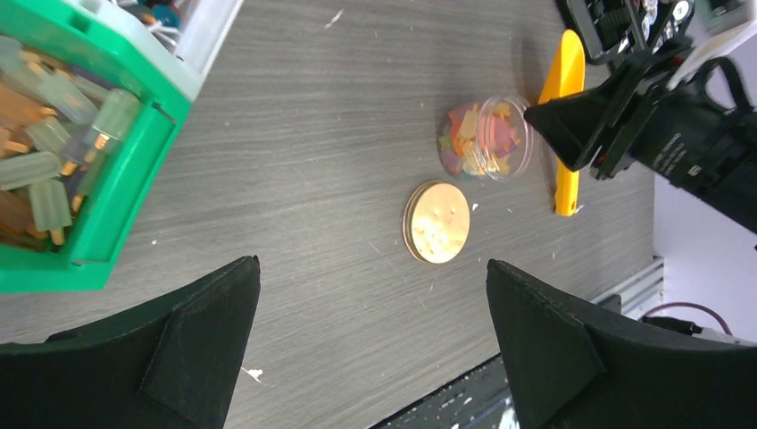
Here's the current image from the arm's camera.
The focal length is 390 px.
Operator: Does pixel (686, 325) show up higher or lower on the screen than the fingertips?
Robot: lower
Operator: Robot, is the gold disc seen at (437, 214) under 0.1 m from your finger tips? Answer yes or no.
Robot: no
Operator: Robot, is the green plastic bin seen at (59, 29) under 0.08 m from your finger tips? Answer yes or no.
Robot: no
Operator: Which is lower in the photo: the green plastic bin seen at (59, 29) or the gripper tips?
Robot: the gripper tips
